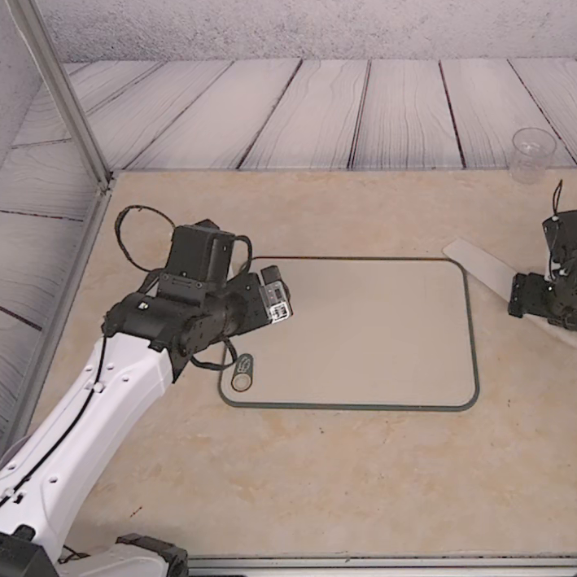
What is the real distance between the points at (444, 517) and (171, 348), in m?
0.482
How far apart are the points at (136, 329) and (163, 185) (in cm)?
73.3
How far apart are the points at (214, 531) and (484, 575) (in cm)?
35.5
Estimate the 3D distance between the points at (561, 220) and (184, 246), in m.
0.504
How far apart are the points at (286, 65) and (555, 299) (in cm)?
60.0
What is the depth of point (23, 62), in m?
1.013
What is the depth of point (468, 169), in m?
1.267
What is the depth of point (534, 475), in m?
0.858
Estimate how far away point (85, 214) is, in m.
1.232
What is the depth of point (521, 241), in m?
1.119
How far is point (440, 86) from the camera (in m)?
1.125
